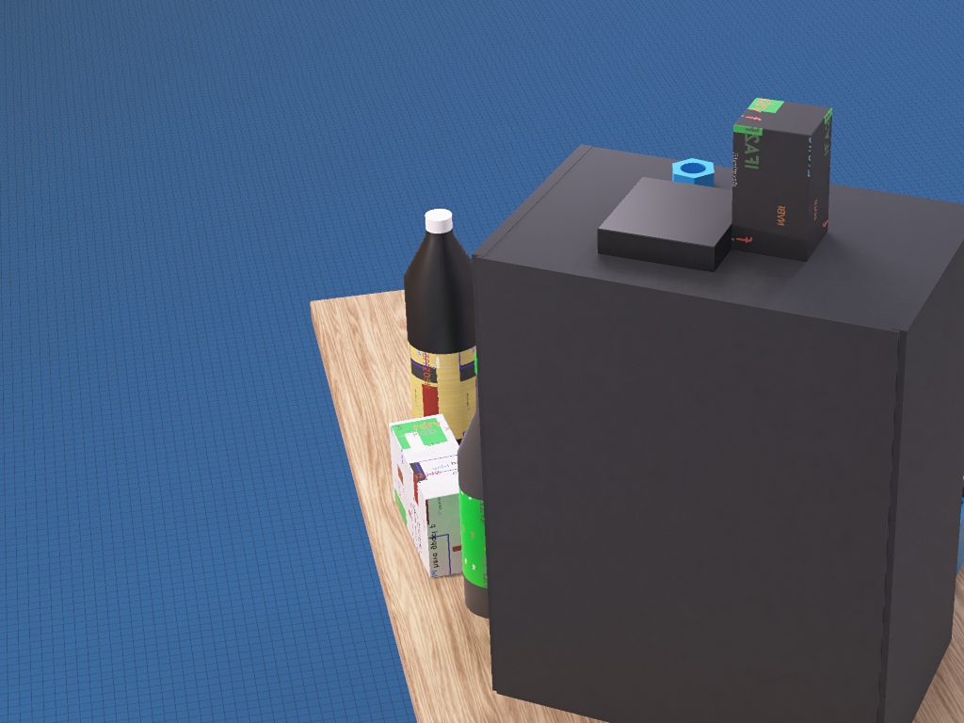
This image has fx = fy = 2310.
- the depth at the bottle at (441, 327)? Tell me briefly.
- The depth is 263 cm.
- Depth estimate for the nut at (694, 172), please. Tell me briefly.
- Approximately 221 cm.
- Give the depth of the box at (780, 179) relative to the camera. Tell me briefly.
- Close to 204 cm.
- How far from the camera would you say the point at (91, 401) is? Tell me briefly.
- Roughly 459 cm.
- The point at (906, 506) — depth? Tell me briefly.
- That's 207 cm.
- In this picture, how far from the camera is the point at (961, 563)? Tell me briefly.
- I'd estimate 248 cm.
- what depth is the point at (650, 422) at
Tell me briefly.
- 210 cm or so.
- What distance separates the point at (656, 318) from the camera? Tell me briefly.
- 205 cm.
